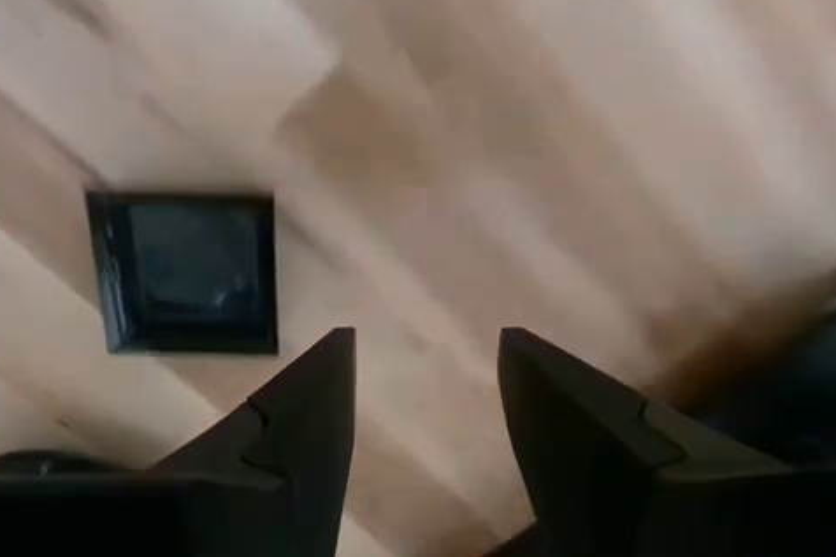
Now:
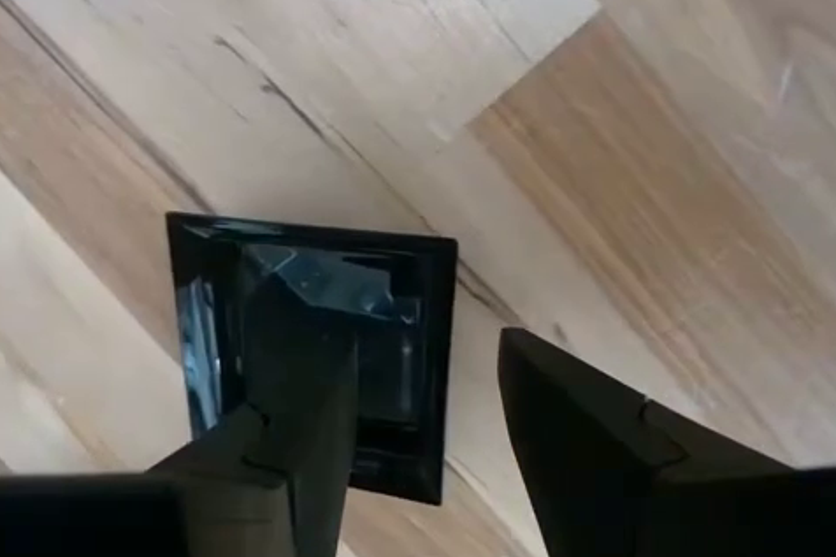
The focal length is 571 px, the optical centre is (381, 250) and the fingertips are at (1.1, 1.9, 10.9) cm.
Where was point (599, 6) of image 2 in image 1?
[340, 56]
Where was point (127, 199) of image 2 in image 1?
[39, 179]
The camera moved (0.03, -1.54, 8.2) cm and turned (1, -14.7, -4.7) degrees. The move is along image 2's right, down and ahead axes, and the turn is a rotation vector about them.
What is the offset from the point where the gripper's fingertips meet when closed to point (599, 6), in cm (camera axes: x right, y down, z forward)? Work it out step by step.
In image 1: (340, 56)
Lens distortion: small
Corrected for the turn = (340, 56) rotated by (-1, 14.7, 4.7) degrees = (503, 67)
Shift in x = 503 − 599 = -96 px
Pixels from centre = 503 − 381 = 122 px
Depth = (focal length × move right − pixels from centre × move ahead) / shift = (571 × 0.03 − 122 × 8.2) / (-96) = (17.13 − 1000.4) / (-96) = -983.27 / (-96) = 10.2 cm
Right of the camera = (x − centre x) × depth / focal length = (599 − 381) × 10.2 / 571 = 3.9 cm
Down from the camera = (y − centre y) × depth / focal length = (6 − 250) × 10.2 / 571 = -4.4 cm
Offset = (right, down, depth) − fingertips = (3.9, -4.4, 10.2) − (1.1, 1.9, 10.9) = (2.8, -6.3, -0.7) cm
Would the fingertips close on that exact spot? no
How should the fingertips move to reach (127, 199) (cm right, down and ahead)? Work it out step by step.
In image 1: (39, 179)
Lens distortion: small
Corrected for the turn = (39, 179) rotated by (-1, 14.7, 4.7) degrees = (221, 177)
Shift in x = 221 − 127 = 94 px
Pixels from centre = 221 − 381 = -160 px
Depth = (focal length × move right − pixels from centre × move ahead) / shift = (571 × 0.03 − (-160) × 8.2) / 94 = (17.13 − (-1312)) / 94 = 1329.13 / 94 = 14.1 cm
Right of the camera = (x − centre x) × depth / focal length = (127 − 381) × 14.1 / 571 = -6.3 cm
Down from the camera = (y − centre y) × depth / focal length = (199 − 250) × 14.1 / 571 = -1.3 cm
Offset = (right, down, depth) − fingertips = (-6.3, -1.3, 14.1) − (1.1, 1.9, 10.9) = (-7.4, -3.2, 3.2) cm
Would the fingertips close on that exact spot? no
